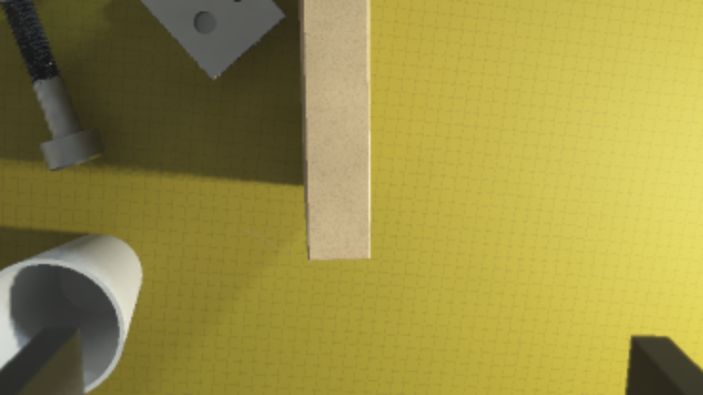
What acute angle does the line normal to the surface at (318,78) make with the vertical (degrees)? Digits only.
0
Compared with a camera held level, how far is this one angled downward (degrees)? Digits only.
76
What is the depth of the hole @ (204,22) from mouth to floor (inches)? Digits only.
0.5
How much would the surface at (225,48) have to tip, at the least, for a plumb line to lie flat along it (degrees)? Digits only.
90
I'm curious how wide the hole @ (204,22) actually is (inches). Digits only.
0.6
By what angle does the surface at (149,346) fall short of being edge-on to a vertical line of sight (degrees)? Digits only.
90
